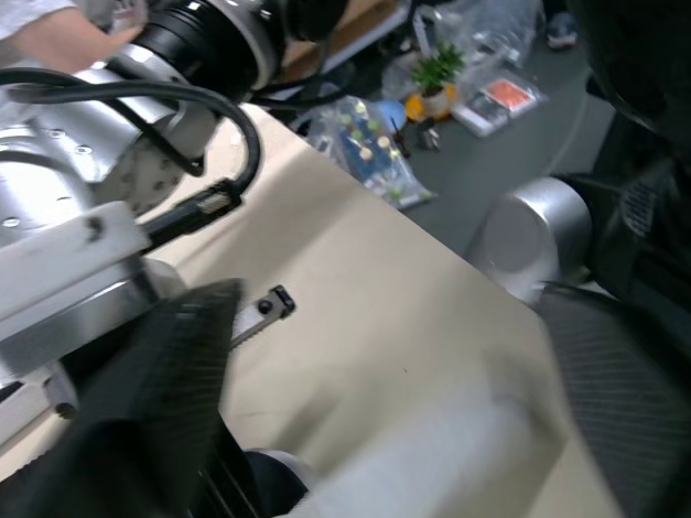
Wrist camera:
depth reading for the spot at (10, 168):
14 centimeters.
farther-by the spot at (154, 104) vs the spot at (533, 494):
4 centimeters.
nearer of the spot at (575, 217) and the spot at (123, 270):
The spot at (123, 270).
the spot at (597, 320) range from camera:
8 centimeters.
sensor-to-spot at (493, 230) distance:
39 centimeters.
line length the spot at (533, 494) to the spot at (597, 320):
9 centimeters.
